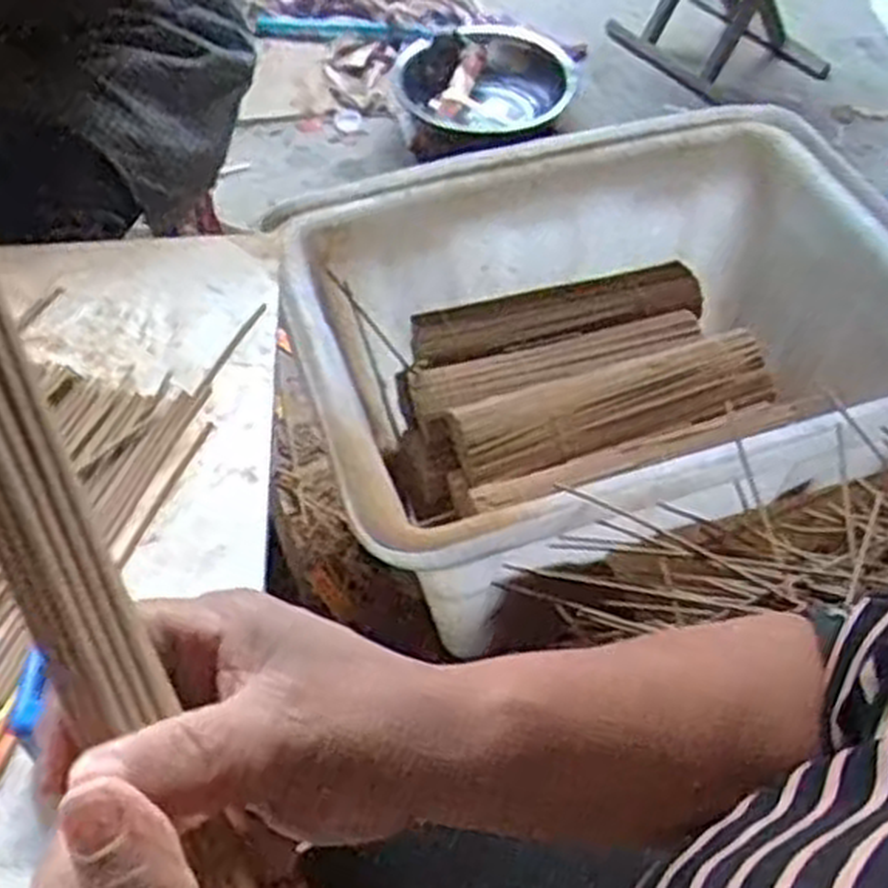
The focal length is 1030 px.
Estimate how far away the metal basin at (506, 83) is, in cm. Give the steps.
Endpoints: (391, 79), (577, 79)
Actual size ≈ 29.3 cm
Apparent size = 577 − 391 = 186 px
Depth = focal length × actual size ÷ apparent size = 1030 × 29.3 ÷ 186 = 162.3 cm
